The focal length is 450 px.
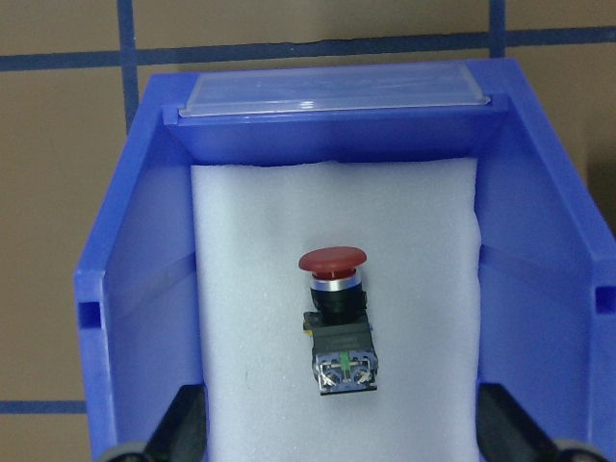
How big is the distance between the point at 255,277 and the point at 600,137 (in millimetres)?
240

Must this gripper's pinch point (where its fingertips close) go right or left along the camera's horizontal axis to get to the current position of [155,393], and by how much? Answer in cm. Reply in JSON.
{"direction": "left", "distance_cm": 8.6}

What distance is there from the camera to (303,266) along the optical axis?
0.24 metres

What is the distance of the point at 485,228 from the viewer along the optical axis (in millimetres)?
258

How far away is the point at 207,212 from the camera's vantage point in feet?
0.88

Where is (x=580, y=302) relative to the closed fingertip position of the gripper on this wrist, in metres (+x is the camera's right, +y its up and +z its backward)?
(0.090, 0.031, -0.009)

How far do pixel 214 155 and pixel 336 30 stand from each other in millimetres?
115

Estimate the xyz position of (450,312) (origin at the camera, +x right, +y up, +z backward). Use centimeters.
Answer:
(8.5, -4.8, -27.2)

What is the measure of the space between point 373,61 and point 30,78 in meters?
0.23

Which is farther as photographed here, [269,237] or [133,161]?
[269,237]

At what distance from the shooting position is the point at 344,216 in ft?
0.88

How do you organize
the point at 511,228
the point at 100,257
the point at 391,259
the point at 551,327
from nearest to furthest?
the point at 100,257 < the point at 551,327 < the point at 511,228 < the point at 391,259

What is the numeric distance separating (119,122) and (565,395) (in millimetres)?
292

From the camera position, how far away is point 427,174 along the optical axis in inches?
10.35

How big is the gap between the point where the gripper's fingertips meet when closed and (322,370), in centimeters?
9.0

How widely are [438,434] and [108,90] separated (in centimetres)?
30.7

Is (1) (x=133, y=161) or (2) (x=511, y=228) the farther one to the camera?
(2) (x=511, y=228)

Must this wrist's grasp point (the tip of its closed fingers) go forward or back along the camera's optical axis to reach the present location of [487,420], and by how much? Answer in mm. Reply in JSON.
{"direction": "back", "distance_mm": 24}

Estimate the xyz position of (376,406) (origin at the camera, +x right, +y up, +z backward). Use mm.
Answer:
(42, -109, -281)

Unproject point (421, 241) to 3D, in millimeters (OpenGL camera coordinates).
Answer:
(66, -5, -267)

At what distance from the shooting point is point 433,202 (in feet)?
0.87

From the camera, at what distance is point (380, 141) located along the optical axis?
247 mm

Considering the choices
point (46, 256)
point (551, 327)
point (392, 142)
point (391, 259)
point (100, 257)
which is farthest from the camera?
point (46, 256)

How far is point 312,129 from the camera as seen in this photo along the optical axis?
0.767 ft

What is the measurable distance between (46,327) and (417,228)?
10.29 inches

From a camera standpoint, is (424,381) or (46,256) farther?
(46,256)

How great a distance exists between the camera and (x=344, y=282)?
0.789ft
